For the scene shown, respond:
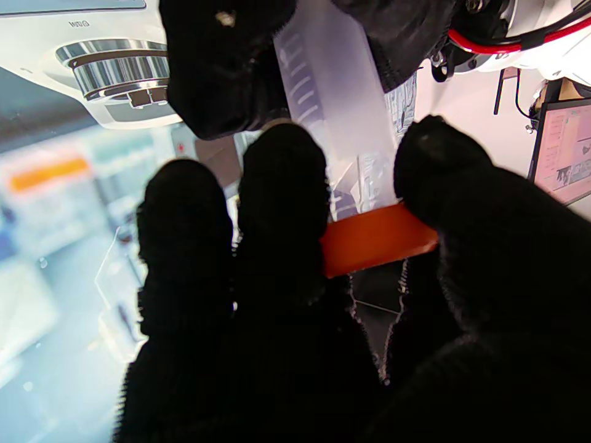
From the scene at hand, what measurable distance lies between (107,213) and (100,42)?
1.013ft

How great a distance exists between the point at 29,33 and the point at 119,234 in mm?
348

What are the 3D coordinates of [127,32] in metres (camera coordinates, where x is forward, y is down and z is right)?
(0.690, -0.368, -0.324)

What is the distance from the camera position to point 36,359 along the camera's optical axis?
592 mm

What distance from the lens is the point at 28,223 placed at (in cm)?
56.8

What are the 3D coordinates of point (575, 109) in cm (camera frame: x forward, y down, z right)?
(74.1, -27.4, 68.1)

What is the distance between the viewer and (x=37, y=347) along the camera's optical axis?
59.2 cm

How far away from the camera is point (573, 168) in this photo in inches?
32.38

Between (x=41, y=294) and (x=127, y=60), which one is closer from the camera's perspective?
(x=41, y=294)

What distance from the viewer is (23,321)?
0.573 metres

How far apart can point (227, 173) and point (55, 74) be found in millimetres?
472

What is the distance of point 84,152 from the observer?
63.1 cm

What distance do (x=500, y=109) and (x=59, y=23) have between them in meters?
3.603

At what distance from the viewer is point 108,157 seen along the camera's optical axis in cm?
66.9

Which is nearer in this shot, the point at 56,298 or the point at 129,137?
the point at 56,298

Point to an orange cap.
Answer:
[374,240]

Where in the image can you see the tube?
(334,104)

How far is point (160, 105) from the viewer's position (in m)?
0.771

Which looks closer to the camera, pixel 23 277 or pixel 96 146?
pixel 23 277
